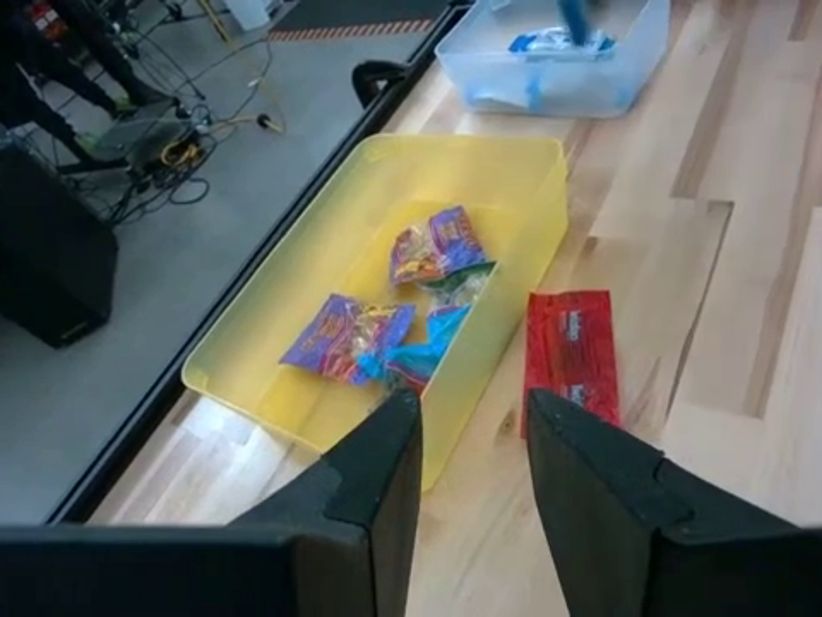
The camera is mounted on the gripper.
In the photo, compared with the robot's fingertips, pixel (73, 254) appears higher.
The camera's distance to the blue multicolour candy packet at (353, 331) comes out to 407mm.
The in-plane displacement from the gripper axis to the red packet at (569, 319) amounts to 81mm to the right and 69mm down.
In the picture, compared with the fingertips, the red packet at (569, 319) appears higher.
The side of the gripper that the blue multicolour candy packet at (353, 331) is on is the left.
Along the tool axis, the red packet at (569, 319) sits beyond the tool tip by 236mm.
